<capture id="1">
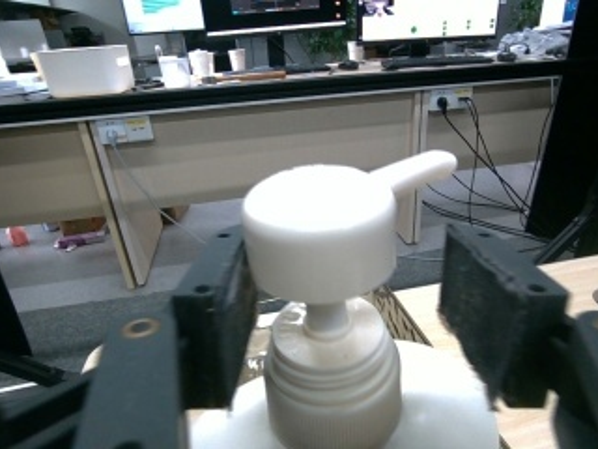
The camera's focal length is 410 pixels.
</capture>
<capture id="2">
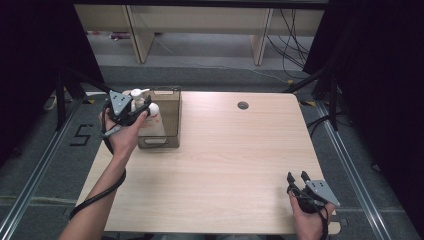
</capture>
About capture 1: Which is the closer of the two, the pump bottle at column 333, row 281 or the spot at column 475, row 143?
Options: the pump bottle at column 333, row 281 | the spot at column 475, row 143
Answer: the pump bottle at column 333, row 281
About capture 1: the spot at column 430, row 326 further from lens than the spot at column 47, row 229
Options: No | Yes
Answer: No
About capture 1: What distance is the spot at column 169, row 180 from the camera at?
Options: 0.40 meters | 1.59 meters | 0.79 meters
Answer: 1.59 meters
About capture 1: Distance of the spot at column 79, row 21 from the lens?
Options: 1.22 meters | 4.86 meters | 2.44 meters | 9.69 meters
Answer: 4.86 meters
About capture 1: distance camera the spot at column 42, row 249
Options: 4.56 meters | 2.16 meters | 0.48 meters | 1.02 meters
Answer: 2.16 meters
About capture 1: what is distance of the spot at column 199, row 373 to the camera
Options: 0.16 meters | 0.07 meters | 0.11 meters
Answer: 0.07 meters
